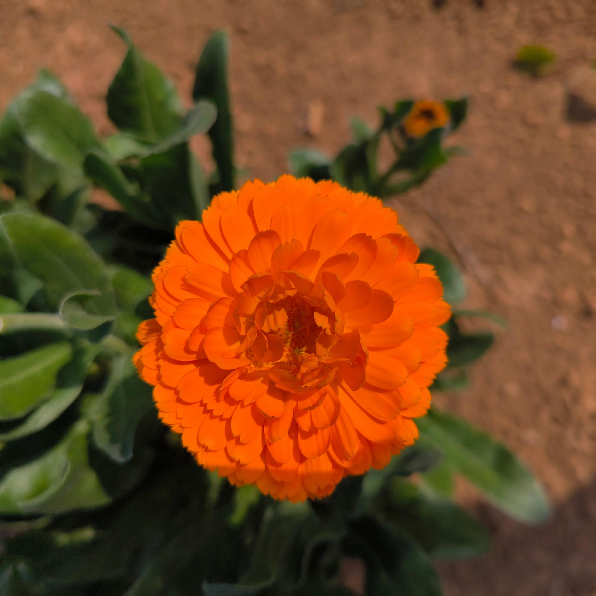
(1) How far does the flower center at x=298, y=329 extend at its longest, in cm?
Solution: 1.5 centimeters
(2) In this image, which is closer: the flower center at x=298, y=329 or the green leaf at x=221, y=99?
1) the green leaf
2) the flower center
Solution: 2)
